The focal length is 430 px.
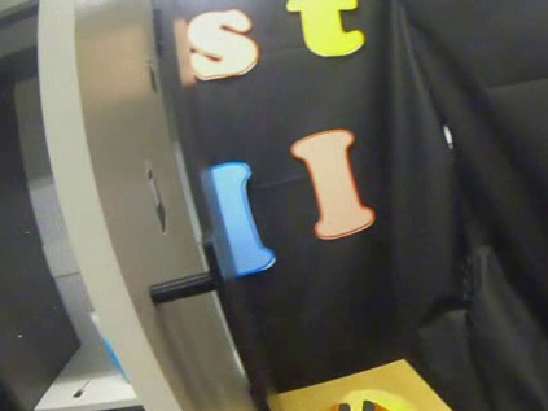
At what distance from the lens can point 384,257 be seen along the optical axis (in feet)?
3.585

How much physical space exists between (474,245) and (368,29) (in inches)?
29.82

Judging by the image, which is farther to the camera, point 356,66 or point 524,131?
point 356,66

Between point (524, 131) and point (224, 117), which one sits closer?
point (524, 131)

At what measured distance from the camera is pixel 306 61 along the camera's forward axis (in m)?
1.040

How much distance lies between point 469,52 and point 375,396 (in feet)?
2.933

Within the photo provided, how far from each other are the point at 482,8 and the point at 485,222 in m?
0.617

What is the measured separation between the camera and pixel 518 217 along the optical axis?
811 millimetres

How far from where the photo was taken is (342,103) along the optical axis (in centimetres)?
105.6

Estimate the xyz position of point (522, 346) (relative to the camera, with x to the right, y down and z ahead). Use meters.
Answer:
(0.624, 0.410, 0.851)

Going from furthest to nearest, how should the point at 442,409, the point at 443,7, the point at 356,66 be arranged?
the point at 356,66, the point at 443,7, the point at 442,409

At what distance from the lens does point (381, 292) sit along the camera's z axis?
1094 millimetres

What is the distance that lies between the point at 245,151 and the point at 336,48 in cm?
41.0

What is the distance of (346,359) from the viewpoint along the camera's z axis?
1064mm

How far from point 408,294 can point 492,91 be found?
669mm

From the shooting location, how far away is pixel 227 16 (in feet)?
3.291

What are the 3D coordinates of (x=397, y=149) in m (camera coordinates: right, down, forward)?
(0.330, -0.176, 1.074)

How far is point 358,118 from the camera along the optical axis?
106.4cm

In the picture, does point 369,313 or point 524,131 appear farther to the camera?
point 369,313

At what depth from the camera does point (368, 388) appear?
0.875 metres

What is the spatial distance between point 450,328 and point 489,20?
3.049ft

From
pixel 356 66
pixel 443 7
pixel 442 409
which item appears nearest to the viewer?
pixel 442 409

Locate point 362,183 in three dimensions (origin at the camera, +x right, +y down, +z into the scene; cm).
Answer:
(23.2, -6.8, 107.1)
